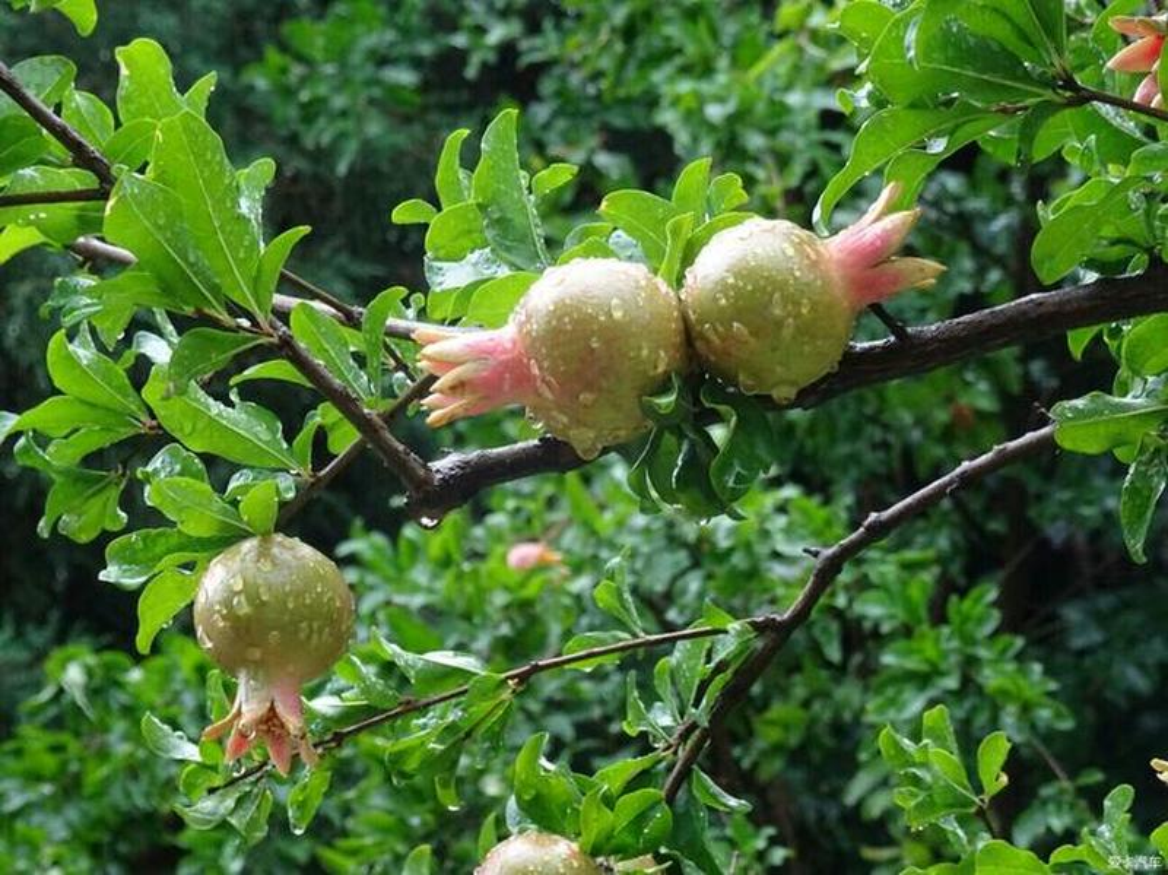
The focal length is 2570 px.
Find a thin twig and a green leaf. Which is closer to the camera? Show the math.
Thin twig: at (510, 675), depth: about 70.5 cm
Green leaf: at (210, 205), depth: about 59.7 cm
Comparison: 59.7 < 70.5
Closer to the camera: green leaf
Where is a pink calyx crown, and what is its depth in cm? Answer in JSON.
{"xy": [879, 253], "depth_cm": 58.0}
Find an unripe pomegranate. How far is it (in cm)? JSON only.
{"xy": [567, 355], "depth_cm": 56.2}
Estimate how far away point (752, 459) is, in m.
0.576
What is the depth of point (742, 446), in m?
0.575
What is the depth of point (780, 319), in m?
0.560
